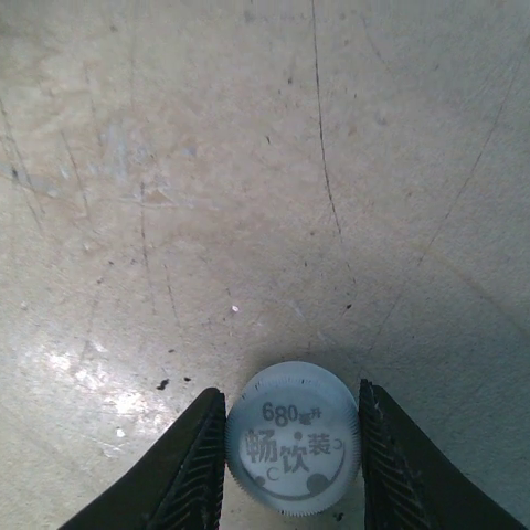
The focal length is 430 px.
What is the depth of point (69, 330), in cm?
11.3
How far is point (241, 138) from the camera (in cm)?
11.0
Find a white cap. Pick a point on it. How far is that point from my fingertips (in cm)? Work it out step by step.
Where the fingertips would meet: pixel (292, 409), depth: about 9.6 cm
White cap: pixel (292, 447), depth: about 8.9 cm
Forward = object depth - fingertip depth = 8.9 - 9.6 = -0.7 cm
Right of the fingertips: about 0.0 cm
Down from the fingertips: about 0.6 cm
Distance = sqrt(forward^2 + right^2 + down^2) = sqrt((-0.7)^2 + 0.0^2 + 0.6^2) = 0.9 cm
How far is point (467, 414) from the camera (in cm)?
10.1
